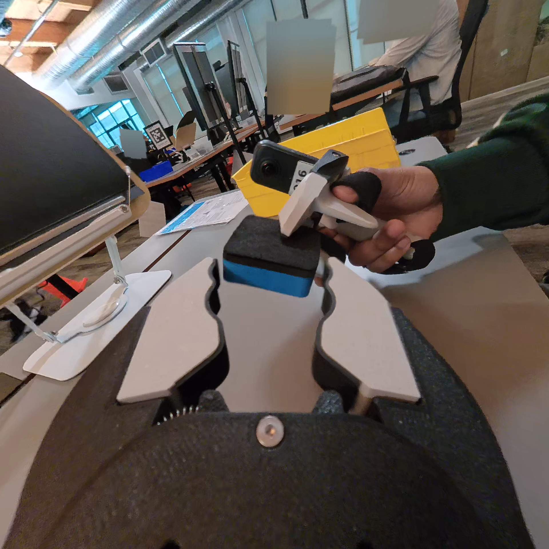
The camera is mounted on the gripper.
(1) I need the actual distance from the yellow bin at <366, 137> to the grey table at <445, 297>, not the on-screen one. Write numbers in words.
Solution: twenty-six centimetres
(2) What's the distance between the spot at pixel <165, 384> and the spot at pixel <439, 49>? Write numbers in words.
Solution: two hundred twenty-one centimetres
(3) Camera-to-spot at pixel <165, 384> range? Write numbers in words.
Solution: six centimetres
